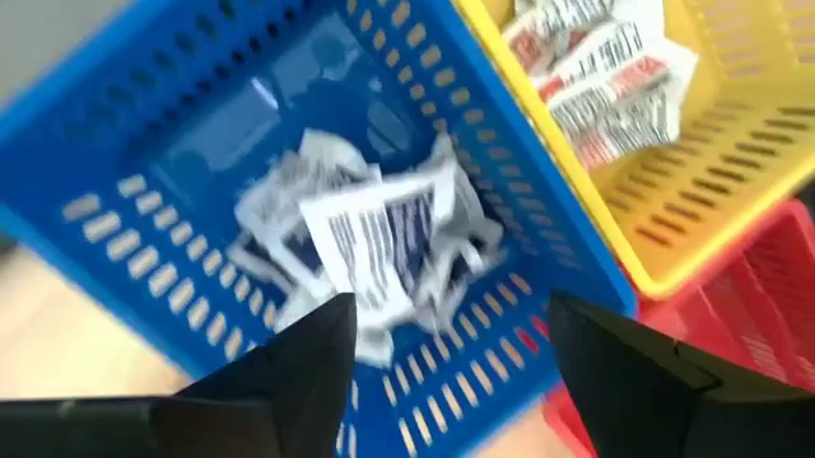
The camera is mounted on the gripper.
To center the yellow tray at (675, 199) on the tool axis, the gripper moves 8.7cm to the right and 1.6cm up.
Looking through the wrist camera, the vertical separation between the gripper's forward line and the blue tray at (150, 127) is 4.3cm up.
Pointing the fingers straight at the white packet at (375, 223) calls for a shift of 2.1cm to the left and 1.5cm up.
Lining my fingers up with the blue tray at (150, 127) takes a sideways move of 9.1cm to the left.
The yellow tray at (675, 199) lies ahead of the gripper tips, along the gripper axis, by 5.0cm.
